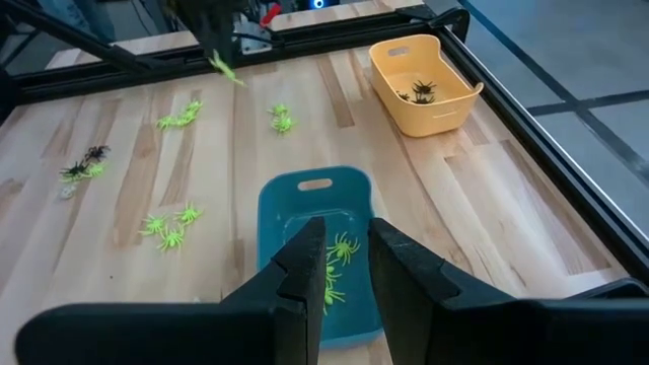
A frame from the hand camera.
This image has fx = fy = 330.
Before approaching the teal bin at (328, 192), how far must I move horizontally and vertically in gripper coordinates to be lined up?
Aligning the claw with the teal bin at (328, 192) in the gripper's frame takes 0.5cm to the left and 7.2cm down.

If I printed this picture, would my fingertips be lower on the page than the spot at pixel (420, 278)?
No.

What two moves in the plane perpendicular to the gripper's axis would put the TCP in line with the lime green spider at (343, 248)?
It's 0.9cm to the right and 11.8cm down.

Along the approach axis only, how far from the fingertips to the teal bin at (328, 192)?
About 21.0cm.

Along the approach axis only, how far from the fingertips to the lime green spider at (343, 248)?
About 17.9cm.

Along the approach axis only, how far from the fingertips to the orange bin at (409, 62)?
About 42.0cm.

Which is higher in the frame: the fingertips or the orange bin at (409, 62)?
The orange bin at (409, 62) is higher in the frame.

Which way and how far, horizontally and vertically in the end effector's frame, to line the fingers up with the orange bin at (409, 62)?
Move the gripper 11.7cm to the right and 4.8cm up.

